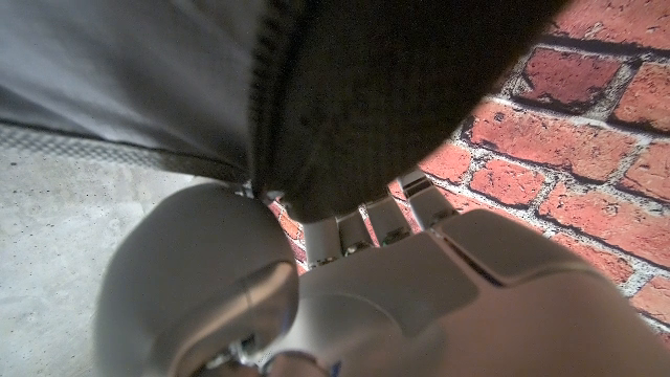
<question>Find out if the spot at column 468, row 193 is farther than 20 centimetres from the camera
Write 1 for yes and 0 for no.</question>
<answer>1</answer>
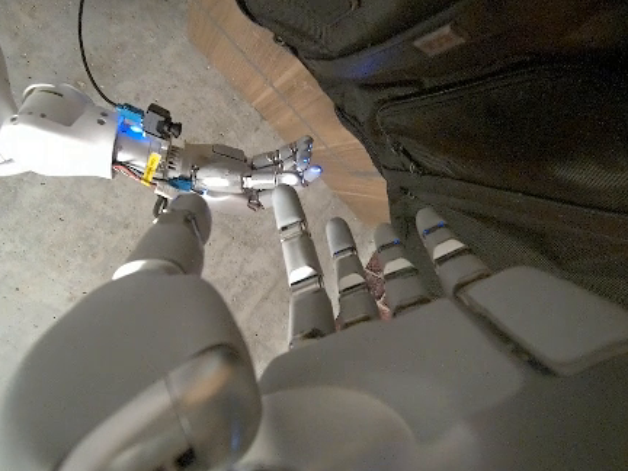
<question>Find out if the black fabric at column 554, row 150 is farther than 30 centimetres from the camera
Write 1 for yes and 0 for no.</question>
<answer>0</answer>
